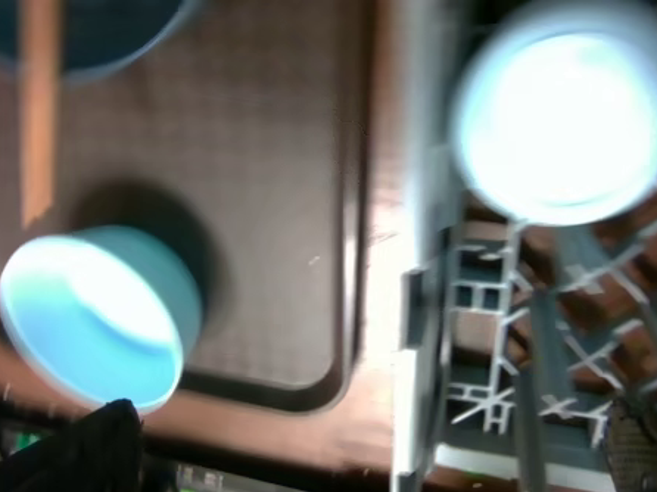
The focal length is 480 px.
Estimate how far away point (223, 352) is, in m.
0.327
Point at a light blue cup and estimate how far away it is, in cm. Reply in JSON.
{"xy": [99, 293], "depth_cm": 32.7}
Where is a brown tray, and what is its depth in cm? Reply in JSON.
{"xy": [211, 139], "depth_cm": 25.9}
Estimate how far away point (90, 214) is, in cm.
30.1
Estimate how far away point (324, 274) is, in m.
0.279
